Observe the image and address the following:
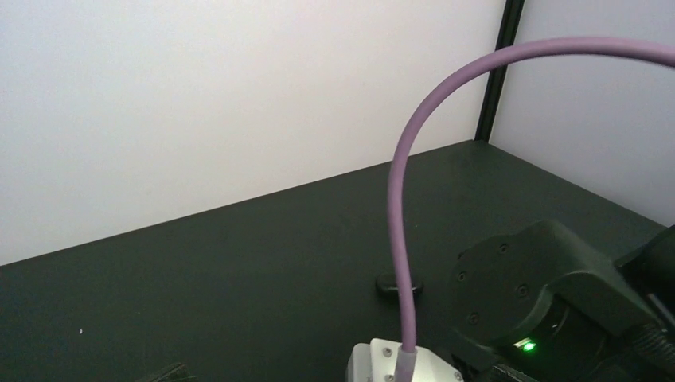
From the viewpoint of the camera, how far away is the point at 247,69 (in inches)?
22.98

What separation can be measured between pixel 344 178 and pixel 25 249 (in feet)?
1.86

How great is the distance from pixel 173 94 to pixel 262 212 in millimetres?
250

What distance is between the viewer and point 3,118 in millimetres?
462

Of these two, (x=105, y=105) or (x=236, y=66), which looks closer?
(x=105, y=105)

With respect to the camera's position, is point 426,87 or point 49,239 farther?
point 426,87

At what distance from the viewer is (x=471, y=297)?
166 mm

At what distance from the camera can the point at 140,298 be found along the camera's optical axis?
1.579 feet

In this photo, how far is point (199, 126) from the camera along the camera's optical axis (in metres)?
0.59

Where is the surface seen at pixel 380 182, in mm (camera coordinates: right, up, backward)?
(87, 24, -743)

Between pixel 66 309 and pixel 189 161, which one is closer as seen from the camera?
pixel 66 309

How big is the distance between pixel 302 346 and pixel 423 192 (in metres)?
0.41

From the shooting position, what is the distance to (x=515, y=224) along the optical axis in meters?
0.62

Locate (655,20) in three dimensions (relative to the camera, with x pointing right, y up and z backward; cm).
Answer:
(54.0, 29.7, -58.9)

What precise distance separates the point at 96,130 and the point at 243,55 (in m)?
0.25

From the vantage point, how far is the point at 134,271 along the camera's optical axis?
0.52m

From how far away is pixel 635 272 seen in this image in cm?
18.6

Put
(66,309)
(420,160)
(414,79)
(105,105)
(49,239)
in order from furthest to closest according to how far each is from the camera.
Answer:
(420,160)
(414,79)
(49,239)
(105,105)
(66,309)

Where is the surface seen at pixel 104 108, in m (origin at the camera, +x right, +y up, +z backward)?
(-0.351, 0.127, -0.511)

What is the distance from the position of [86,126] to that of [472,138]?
2.827 ft

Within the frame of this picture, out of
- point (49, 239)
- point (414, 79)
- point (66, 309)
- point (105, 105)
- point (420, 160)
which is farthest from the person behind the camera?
point (420, 160)

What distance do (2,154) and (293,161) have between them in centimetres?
44.1

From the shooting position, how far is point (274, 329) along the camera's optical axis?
1.439ft
